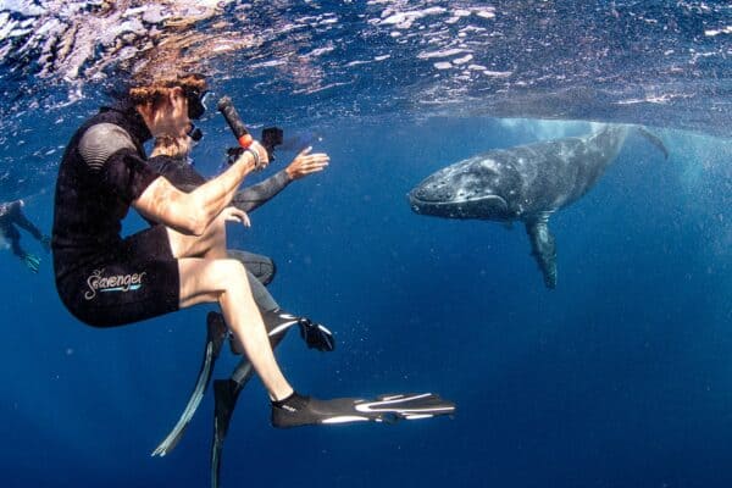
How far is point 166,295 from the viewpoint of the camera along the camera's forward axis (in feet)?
13.0

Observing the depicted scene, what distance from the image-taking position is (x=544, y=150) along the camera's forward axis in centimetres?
1158

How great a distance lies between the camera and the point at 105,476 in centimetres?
2741

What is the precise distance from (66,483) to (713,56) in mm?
36325

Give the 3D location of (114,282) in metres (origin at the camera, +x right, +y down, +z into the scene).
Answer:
(-2.09, 0.32, 3.86)

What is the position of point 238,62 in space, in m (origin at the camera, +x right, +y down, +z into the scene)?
(-2.79, -3.97, 10.20)

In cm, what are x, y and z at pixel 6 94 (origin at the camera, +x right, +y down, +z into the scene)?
(-740, -308, 959)

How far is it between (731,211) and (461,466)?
82617 millimetres

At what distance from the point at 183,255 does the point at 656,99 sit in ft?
51.4

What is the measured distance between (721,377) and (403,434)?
64.6ft

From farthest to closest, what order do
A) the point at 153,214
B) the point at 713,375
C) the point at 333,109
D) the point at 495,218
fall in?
the point at 713,375 → the point at 333,109 → the point at 495,218 → the point at 153,214

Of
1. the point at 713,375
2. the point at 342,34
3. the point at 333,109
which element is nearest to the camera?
the point at 342,34

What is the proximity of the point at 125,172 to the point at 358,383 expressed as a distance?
80.5 ft

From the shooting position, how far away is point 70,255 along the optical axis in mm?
3793

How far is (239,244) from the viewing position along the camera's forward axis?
28.6 m

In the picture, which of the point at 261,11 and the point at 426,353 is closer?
the point at 261,11

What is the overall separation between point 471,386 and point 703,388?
1393 centimetres

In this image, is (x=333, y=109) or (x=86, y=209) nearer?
(x=86, y=209)

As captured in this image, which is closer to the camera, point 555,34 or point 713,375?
point 555,34

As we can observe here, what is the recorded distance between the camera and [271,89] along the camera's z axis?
13.4 meters

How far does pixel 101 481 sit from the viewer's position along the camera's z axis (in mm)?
27078

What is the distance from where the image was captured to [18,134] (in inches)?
533

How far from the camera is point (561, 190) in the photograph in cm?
1176
